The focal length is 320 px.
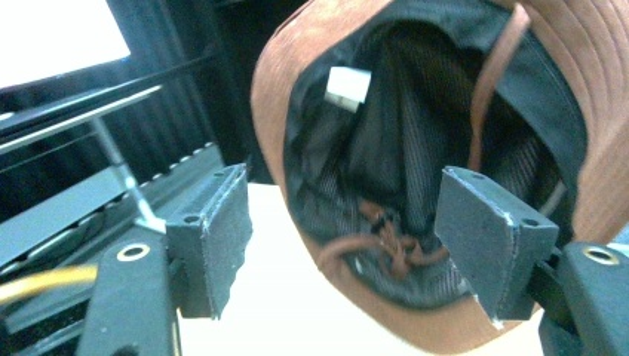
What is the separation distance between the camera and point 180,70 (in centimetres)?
126.7

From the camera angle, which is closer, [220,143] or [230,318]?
[230,318]

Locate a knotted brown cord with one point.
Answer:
[386,246]

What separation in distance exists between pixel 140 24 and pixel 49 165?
1050 mm

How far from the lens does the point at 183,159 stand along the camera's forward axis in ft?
8.130

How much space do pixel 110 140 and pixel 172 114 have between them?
0.834 meters

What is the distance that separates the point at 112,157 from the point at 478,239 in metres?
1.810

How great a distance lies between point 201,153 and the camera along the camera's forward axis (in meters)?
2.610

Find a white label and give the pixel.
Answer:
(349, 88)

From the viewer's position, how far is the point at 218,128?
1.514 m

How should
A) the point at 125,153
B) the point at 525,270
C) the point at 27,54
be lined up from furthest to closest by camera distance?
the point at 125,153, the point at 27,54, the point at 525,270

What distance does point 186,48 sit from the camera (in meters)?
1.328

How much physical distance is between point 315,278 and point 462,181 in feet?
1.221

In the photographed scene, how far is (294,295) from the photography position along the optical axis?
416 millimetres

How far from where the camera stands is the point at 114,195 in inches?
64.40

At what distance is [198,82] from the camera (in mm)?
1399

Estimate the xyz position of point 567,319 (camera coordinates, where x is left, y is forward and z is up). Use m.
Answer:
(-0.049, 0.062, -0.027)

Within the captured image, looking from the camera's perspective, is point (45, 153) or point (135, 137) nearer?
point (45, 153)

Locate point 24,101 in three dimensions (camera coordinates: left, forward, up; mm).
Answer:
(1467, 1616, 389)
